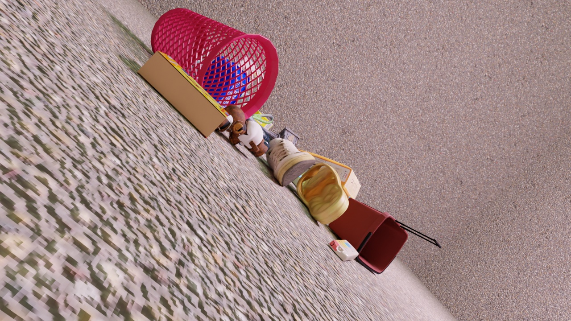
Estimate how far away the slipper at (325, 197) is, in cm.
90.5
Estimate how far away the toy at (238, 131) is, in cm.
73.8
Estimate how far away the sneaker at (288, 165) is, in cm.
89.6
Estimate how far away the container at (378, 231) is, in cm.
87.9
